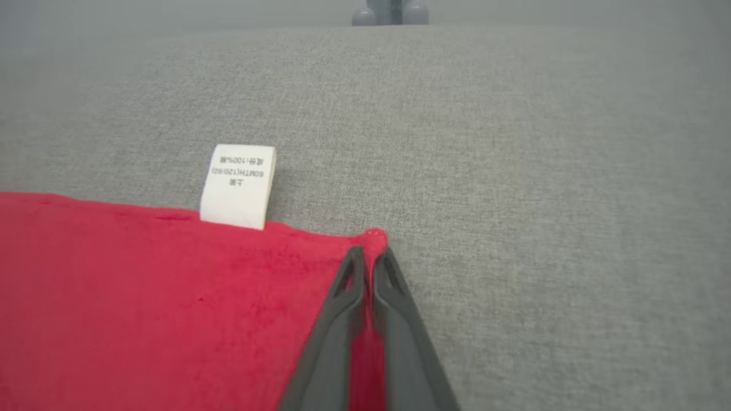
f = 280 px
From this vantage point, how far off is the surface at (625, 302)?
It's roughly 9.3 centimetres from the lens.
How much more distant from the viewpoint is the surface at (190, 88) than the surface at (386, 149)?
Around 5.7 centimetres deeper.
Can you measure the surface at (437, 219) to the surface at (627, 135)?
~10.2 centimetres
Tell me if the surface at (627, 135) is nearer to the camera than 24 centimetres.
Yes
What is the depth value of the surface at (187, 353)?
9.3 centimetres, roughly.
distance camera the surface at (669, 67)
Approximately 15.1 centimetres.
